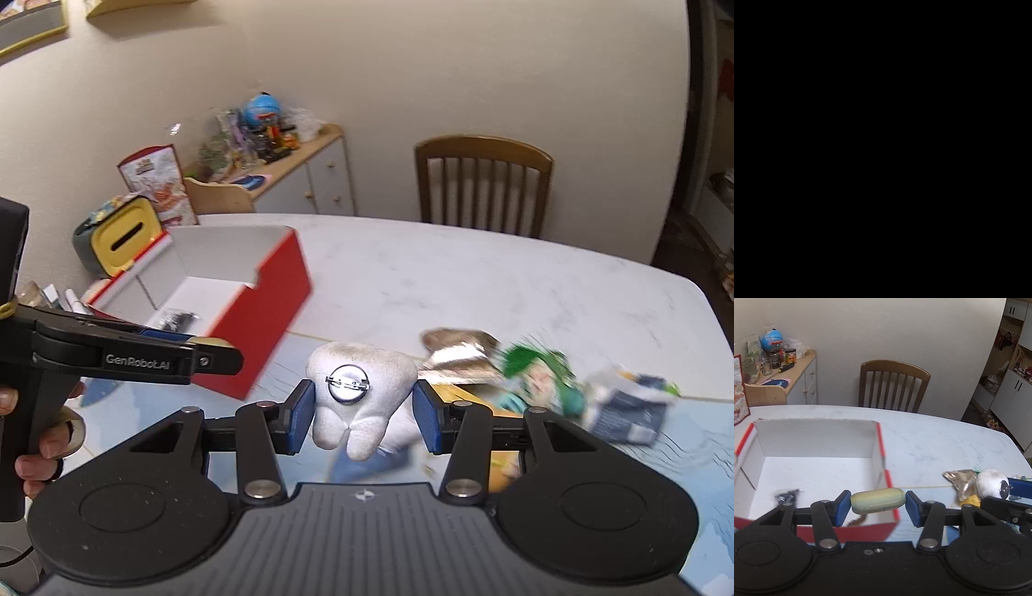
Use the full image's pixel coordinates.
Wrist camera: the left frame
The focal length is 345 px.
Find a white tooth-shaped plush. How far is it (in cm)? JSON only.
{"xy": [360, 390], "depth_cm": 12.9}
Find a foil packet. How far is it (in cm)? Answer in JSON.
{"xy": [462, 351], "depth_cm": 34.2}
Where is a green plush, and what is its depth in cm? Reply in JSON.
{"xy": [541, 374], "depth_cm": 30.9}
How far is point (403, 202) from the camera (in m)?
1.303
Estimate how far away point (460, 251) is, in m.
0.544
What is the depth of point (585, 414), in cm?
27.7
